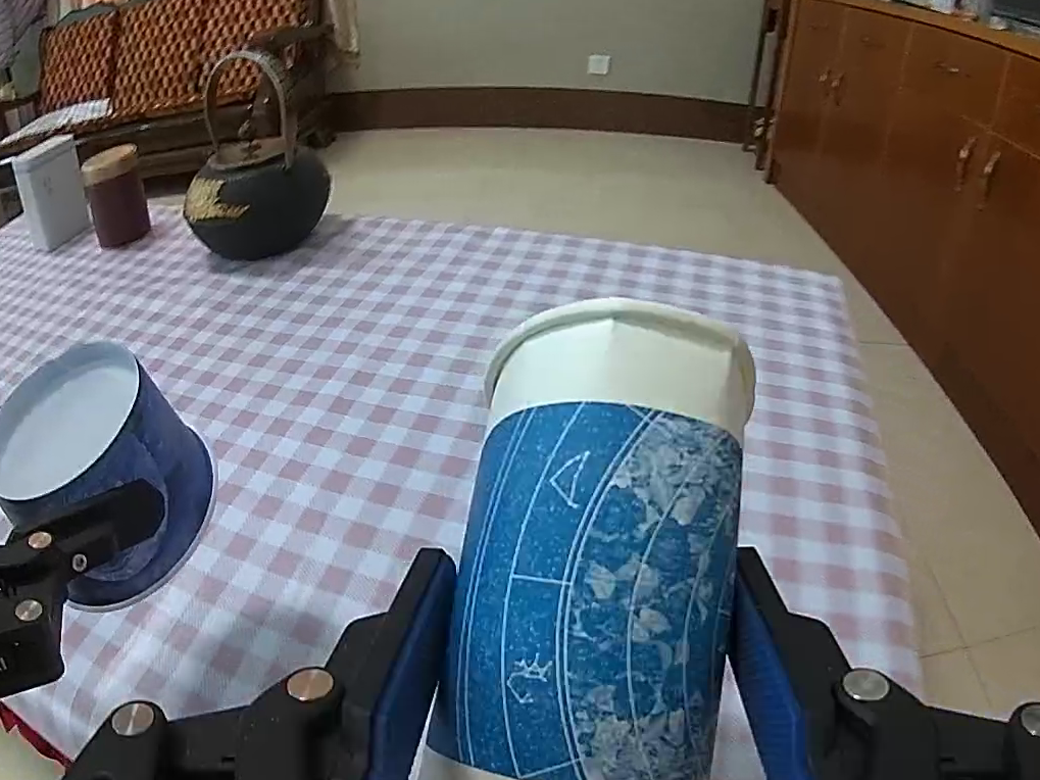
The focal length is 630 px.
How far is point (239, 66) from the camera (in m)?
1.94
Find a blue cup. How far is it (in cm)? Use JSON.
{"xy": [574, 722], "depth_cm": 7.7}
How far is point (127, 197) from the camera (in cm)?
51.6
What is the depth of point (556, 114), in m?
2.46
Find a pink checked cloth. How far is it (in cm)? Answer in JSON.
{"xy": [330, 367], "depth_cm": 38.8}
